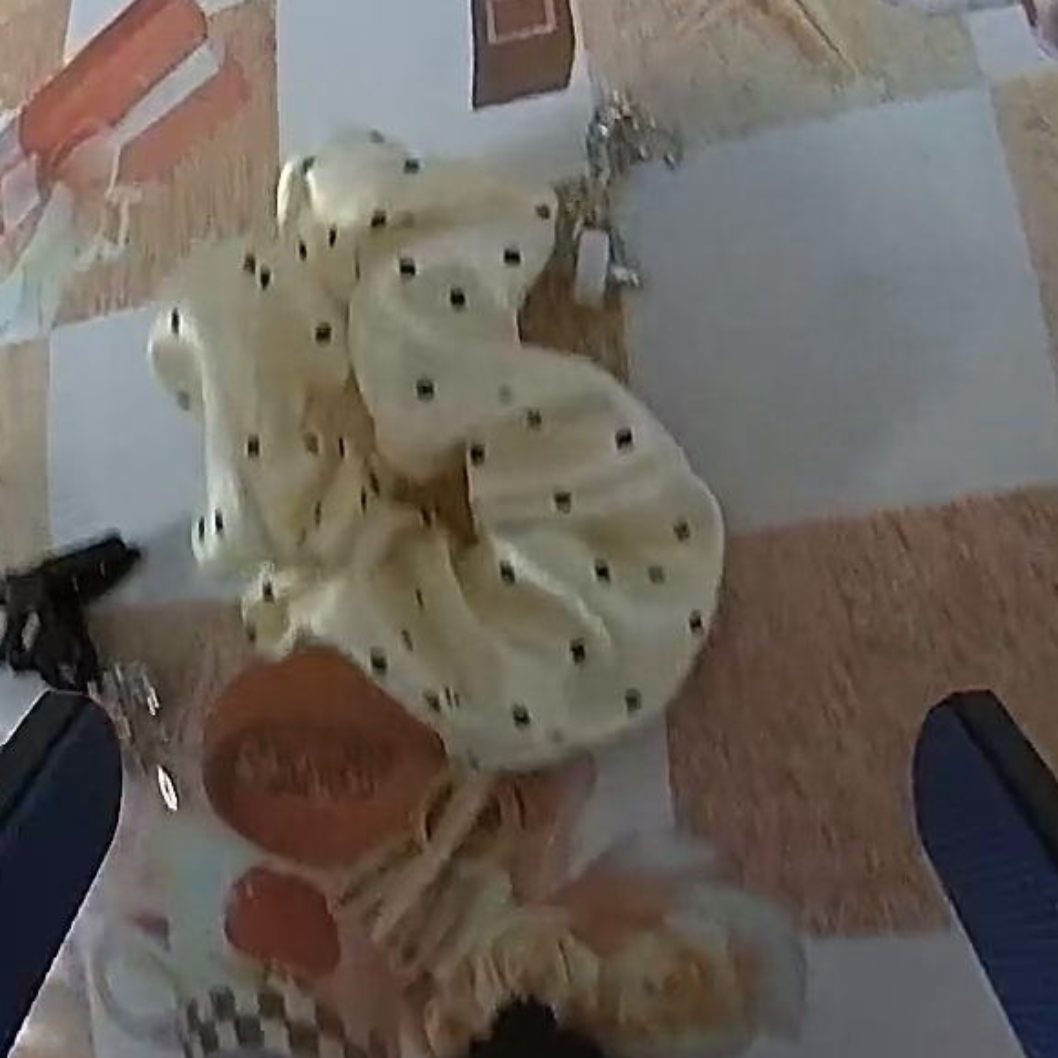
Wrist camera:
Does the width of the cream polka-dot scrunchie near x=343, y=352 exceed 3 cm? -> yes
Would the cream polka-dot scrunchie near x=343, y=352 have to shift to the right or to the left to be centred horizontally in the shot? -> right
